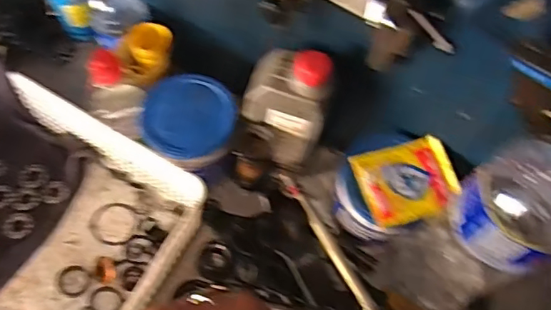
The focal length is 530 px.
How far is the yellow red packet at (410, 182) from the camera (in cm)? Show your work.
Edge pixels: (361, 195), (452, 165)
Actual span ≈ 10.0 cm
Apparent span = √((452 - 361)² + (195 - 165)²) = 96 px
Distance from the camera = focal length · actual span / apparent span = 530 · 10.0 / 96 = 55.2 cm
